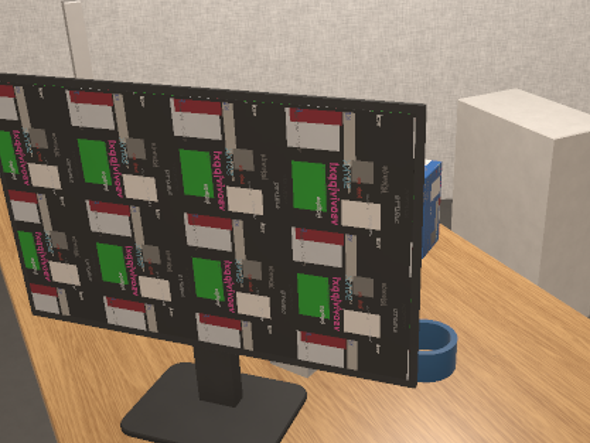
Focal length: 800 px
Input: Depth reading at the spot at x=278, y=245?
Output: 93.7 centimeters
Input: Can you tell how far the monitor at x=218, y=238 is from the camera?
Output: 96.5 centimeters
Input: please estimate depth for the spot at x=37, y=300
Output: 112.9 centimeters
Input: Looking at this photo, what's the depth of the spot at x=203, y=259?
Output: 98.7 centimeters
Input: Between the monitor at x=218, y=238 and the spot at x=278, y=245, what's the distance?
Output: 7.8 centimeters
